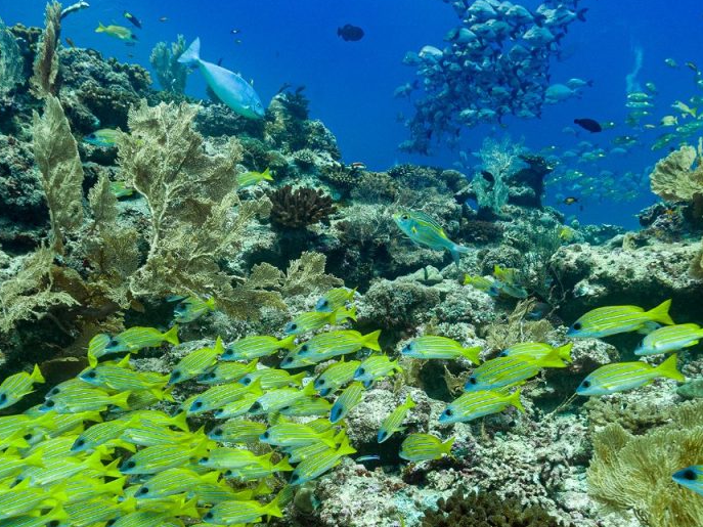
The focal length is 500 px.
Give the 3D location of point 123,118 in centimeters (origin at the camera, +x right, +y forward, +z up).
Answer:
(-492, 1121, 313)

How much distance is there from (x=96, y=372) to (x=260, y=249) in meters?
4.60

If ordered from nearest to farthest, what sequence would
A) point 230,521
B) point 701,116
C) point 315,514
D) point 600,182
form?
1. point 230,521
2. point 315,514
3. point 701,116
4. point 600,182

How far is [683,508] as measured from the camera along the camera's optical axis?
255 centimetres

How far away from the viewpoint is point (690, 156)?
8.59m

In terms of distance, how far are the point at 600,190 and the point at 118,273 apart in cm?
2952

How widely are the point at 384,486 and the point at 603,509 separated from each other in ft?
5.67

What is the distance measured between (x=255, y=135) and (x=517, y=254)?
895cm

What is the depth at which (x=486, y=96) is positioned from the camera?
67.5 ft

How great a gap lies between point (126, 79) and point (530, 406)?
13503mm

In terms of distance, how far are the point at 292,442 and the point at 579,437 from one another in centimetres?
335

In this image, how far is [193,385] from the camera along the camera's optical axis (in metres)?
5.72

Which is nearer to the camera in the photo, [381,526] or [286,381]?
[381,526]

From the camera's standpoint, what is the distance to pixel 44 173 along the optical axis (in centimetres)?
609

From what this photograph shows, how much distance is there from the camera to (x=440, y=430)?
4997 millimetres

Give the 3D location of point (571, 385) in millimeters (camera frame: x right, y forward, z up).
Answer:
(2852, 6184, -1580)

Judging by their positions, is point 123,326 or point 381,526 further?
point 123,326

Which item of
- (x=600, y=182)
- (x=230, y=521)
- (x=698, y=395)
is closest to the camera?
(x=230, y=521)

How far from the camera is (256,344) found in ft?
14.9

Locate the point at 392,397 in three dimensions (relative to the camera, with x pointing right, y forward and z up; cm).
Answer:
(46, 533, -147)

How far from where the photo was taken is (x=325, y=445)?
11.9 ft

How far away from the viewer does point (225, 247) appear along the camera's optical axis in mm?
6498

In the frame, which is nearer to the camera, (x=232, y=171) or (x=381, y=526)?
(x=381, y=526)
